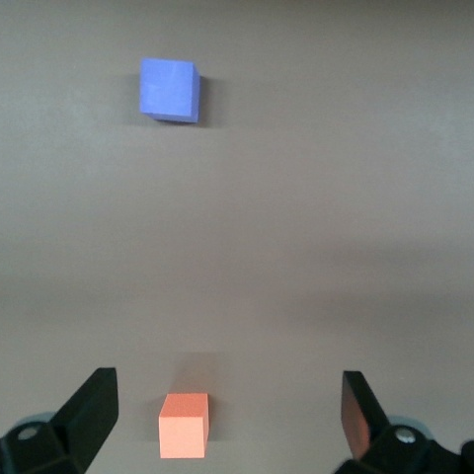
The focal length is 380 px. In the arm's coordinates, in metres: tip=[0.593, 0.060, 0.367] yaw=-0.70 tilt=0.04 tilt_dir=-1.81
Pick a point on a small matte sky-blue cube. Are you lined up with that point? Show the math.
Small matte sky-blue cube: pixel (169, 81)
Spot straight below the gripper: (242, 241)
Error right in the picture ≈ -0.079 m
Error up in the picture ≈ 0.196 m
Picture right, in the arm's axes = (cos(yaw), sin(yaw)) = (cos(-0.70), sin(-0.70)) = (0.765, -0.644)
Picture up, in the arm's axes = (-sin(yaw), cos(yaw)) = (0.644, 0.765)
Move = error right × picture right + error up × picture up = -0.079 × (0.765, -0.644) + 0.196 × (0.644, 0.765) = (0.066, 0.201) m
Target = tip + move = (0.593, 0.060) + (0.066, 0.201) = (0.659, 0.261) m
Distance to move = √(0.066² + 0.201²) = 0.212 m
Lined up (within 0.02 m)? 0.212 ≥ 0.02, so no
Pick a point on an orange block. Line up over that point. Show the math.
Orange block: pixel (184, 417)
Spot straight below the gripper: (242, 241)
Error right in the picture ≈ -0.085 m
Error up in the picture ≈ -0.233 m
Picture right, in the arm's axes = (cos(yaw), sin(yaw)) = (cos(-0.70), sin(-0.70)) = (0.765, -0.644)
Picture up, in the arm's axes = (-sin(yaw), cos(yaw)) = (0.644, 0.765)
Move = error right × picture right + error up × picture up = -0.085 × (0.765, -0.644) + (-0.233) × (0.644, 0.765) = (-0.215, -0.124) m
Target = tip + move = (0.593, 0.060) + (-0.215, -0.124) = (0.378, -0.064) m
Distance to move = √((-0.215)² + (-0.124)²) = 0.248 m
Lined up before moving (within 0.02 m)? 0.248 ≥ 0.02, so no
